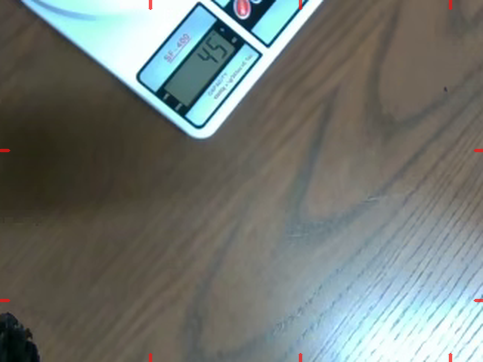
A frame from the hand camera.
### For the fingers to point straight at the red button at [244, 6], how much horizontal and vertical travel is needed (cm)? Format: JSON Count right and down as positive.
{"right_cm": -1.4, "down_cm": -3.5}

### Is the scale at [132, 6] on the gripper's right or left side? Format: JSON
{"estimate": "left"}

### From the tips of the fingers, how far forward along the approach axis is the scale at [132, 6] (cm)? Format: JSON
{"estimate_cm": 25.8}

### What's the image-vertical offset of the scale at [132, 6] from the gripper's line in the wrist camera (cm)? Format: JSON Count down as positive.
{"down_cm": -3.7}

